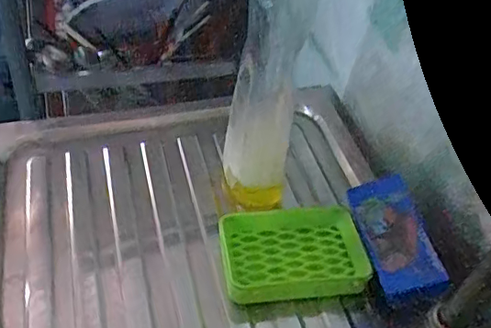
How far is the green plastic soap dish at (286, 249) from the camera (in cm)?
48.0
